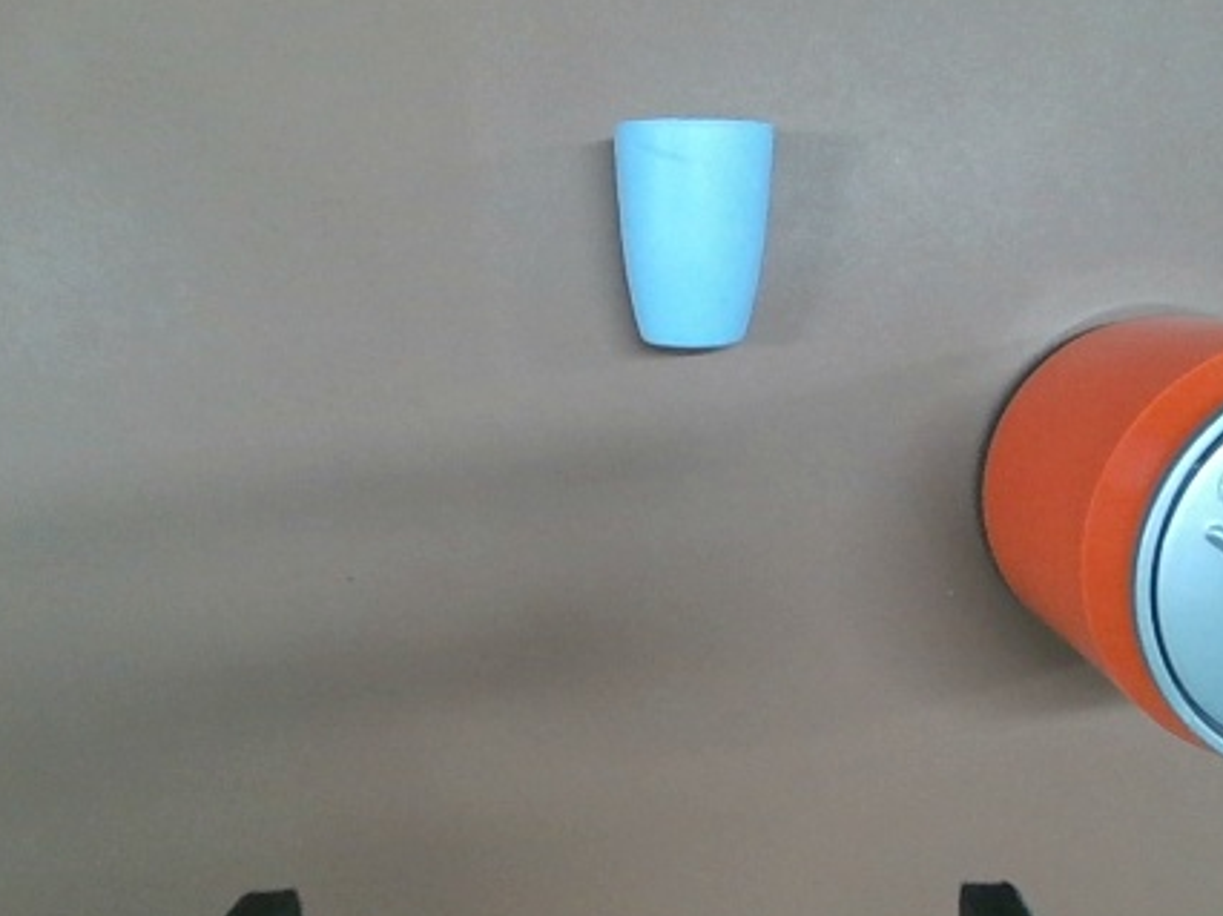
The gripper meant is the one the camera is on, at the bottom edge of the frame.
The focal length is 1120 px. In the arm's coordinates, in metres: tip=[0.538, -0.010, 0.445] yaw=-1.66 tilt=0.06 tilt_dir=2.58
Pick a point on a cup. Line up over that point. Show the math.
Cup: pixel (690, 176)
Going straight down, the gripper lands at: (703, 469)
Gap right in the picture ~ -0.003 m
Gap up in the picture ~ 0.144 m
Picture right, in the arm's axes = (cos(yaw), sin(yaw)) = (cos(-1.66), sin(-1.66)) = (-0.089, -0.996)
Picture up, in the arm's axes = (-sin(yaw), cos(yaw)) = (0.996, -0.089)
Move = gap right * picture right + gap up * picture up = -0.003 * (-0.089, -0.996) + 0.144 * (0.996, -0.089) = (0.144, -0.010) m
Target = tip + move = (0.538, -0.010) + (0.144, -0.010) = (0.682, -0.020) m
Distance to move = sqrt(0.144**2 + (-0.010)**2) = 0.144 m
Lined up before moving (within 0.02 m)? 0.144 >= 0.02, so no
